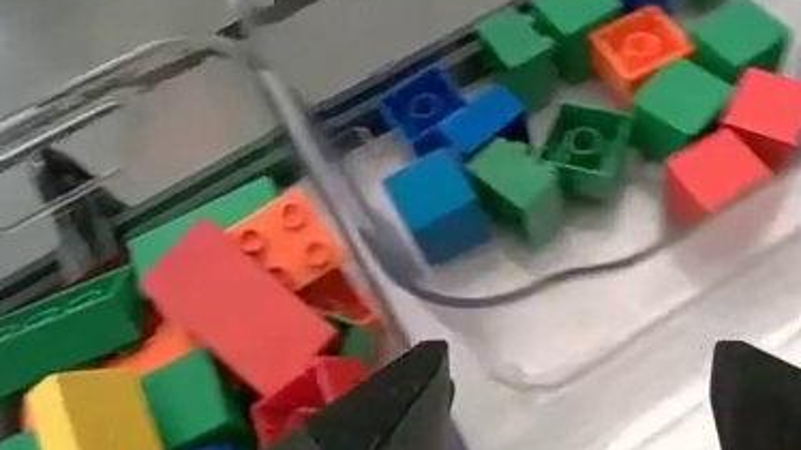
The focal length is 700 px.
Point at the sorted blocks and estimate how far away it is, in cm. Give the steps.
Position in the image: (637, 63)
Edge pixels: (599, 76), (672, 20)
Apparent size = sqrt((672 - 599)^2 + (76 - 20)^2) = 92 px
True size ≈ 3.9 cm
Distance from the camera = focal length * true size / apparent size = 700 * 3.9 / 92 = 29.7 cm
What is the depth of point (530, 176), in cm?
26.9
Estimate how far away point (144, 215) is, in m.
0.312
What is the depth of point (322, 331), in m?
0.221
